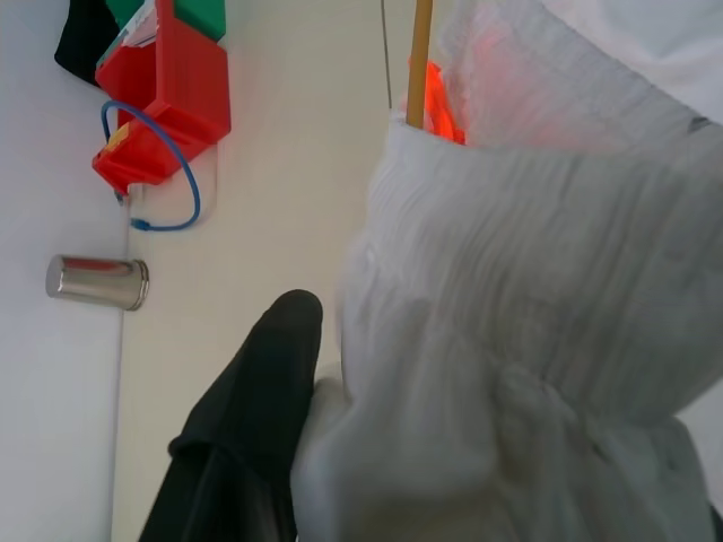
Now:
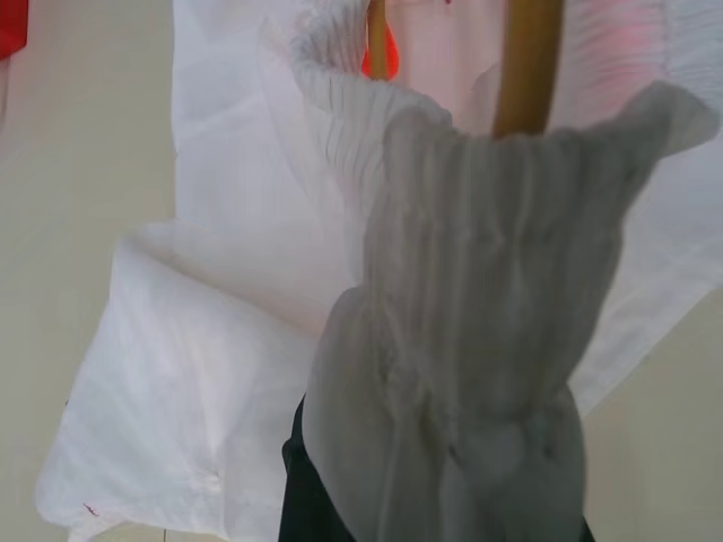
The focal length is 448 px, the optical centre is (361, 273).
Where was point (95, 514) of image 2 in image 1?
out of view
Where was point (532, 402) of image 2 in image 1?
on the gripper
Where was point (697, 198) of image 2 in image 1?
out of view
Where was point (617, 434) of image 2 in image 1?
out of view
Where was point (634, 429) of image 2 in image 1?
out of view
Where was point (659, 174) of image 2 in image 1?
out of view
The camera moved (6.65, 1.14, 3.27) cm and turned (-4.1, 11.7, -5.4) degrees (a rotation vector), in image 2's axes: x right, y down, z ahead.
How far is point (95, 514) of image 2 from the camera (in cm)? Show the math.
Same point in image 1: out of view, so can't triangulate
Depth by eye ~ 21.0 cm
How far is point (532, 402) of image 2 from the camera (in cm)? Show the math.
Same point in image 1: it moves with the camera, so can't triangulate
Depth by eye ~ 9.3 cm
